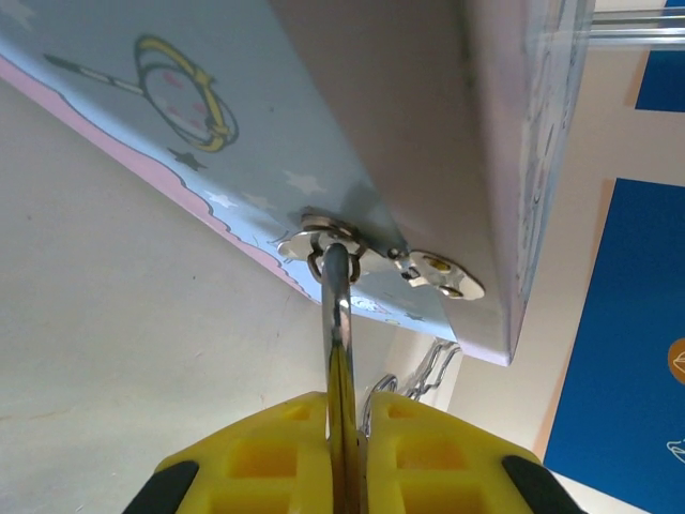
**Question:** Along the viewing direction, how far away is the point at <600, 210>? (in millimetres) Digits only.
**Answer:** 598

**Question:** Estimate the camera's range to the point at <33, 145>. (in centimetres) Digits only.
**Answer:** 7.5

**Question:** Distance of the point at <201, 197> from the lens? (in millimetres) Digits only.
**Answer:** 93

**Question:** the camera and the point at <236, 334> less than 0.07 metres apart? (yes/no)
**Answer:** No.

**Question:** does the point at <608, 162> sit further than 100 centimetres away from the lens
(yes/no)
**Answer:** No.

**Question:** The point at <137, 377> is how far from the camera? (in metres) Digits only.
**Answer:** 0.106

